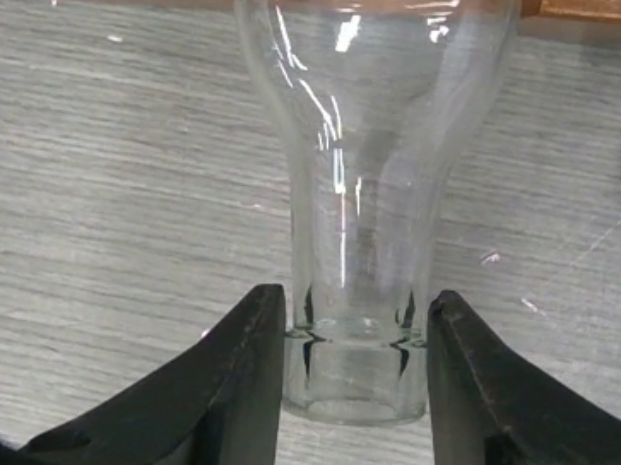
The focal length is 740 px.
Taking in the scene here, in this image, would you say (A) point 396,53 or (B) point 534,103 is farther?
(B) point 534,103

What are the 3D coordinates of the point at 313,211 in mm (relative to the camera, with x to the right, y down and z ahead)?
(1, -4, 133)

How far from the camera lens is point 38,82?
226 mm

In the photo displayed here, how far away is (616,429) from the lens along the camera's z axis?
0.078m

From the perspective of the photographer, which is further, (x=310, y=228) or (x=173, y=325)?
(x=173, y=325)

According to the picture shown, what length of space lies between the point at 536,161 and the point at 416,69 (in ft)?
0.288

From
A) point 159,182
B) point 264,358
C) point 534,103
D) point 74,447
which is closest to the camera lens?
point 74,447

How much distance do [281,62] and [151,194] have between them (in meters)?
0.104

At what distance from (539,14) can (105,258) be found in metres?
0.142

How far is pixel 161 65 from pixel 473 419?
16.1 centimetres

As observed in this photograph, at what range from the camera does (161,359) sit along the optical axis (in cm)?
22.7

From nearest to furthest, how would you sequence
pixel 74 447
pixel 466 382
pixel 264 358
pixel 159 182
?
pixel 74 447, pixel 466 382, pixel 264 358, pixel 159 182

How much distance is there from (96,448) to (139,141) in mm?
159

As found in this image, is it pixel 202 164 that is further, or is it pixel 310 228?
pixel 202 164

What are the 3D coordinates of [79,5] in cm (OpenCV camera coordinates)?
(-6.7, -6.7, 22.1)

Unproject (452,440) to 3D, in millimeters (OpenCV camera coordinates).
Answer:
(21, 30, 107)

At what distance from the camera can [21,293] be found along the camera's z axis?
9.16 inches

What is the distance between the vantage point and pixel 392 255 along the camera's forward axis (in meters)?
0.132

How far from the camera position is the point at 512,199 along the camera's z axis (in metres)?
0.204

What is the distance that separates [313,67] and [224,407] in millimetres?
63

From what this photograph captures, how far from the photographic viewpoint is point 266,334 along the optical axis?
0.410ft

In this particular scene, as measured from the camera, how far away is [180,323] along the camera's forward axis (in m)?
0.225

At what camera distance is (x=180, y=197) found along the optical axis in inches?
8.70
